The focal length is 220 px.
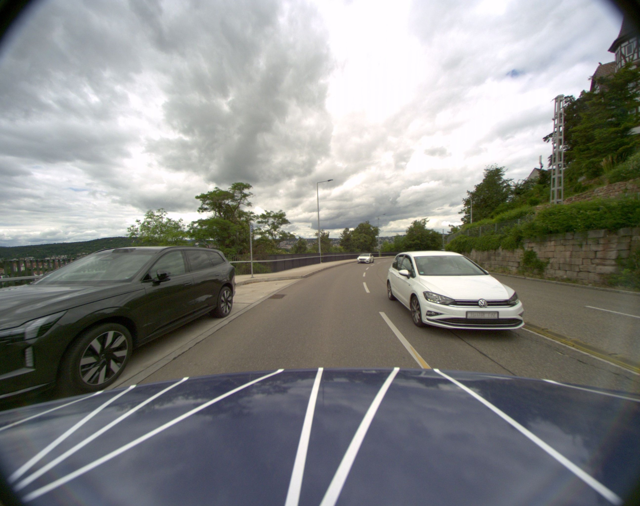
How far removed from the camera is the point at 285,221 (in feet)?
98.6

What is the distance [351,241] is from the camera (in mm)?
48353

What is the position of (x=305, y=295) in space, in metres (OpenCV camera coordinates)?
(-0.63, 1.59, 9.03)

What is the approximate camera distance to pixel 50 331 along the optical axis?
7.27 ft

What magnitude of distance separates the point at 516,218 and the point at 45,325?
2061 centimetres

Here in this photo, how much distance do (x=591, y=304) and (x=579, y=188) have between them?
14503 millimetres

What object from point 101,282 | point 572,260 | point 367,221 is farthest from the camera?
point 367,221

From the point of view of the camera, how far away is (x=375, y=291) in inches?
372

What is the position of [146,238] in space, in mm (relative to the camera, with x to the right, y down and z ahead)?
(-12491, -1243, 16060)

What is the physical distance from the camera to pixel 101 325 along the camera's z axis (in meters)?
2.58

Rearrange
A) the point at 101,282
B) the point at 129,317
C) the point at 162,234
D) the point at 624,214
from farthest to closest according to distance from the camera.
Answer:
the point at 162,234 > the point at 624,214 > the point at 101,282 > the point at 129,317

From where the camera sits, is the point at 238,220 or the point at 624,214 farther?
the point at 238,220

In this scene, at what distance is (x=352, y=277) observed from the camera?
1459 cm

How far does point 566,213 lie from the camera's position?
413 inches

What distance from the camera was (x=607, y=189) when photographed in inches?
479

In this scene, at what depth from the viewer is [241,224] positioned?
2397cm

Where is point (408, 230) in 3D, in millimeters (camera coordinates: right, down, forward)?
(27901, -8130, 71844)

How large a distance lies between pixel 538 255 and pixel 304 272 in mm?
14056

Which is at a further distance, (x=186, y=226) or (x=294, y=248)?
(x=294, y=248)

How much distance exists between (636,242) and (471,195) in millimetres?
36747

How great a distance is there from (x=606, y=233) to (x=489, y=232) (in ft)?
31.1

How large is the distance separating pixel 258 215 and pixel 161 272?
24.8 meters

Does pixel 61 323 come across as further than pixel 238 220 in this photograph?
No
